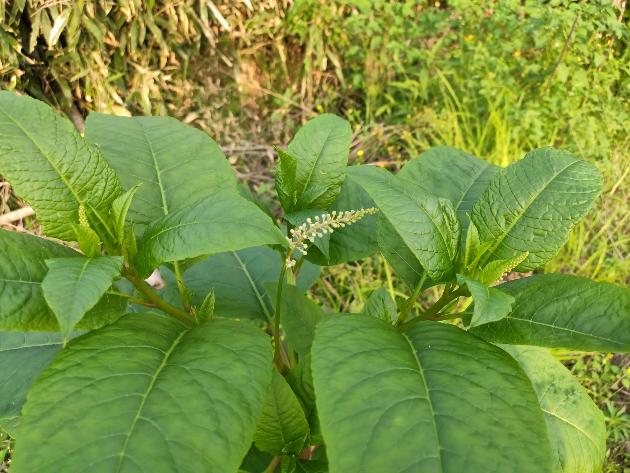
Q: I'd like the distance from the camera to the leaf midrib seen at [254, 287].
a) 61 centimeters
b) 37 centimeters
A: a)
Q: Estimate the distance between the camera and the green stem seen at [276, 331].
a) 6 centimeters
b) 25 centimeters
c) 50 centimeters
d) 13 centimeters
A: c)
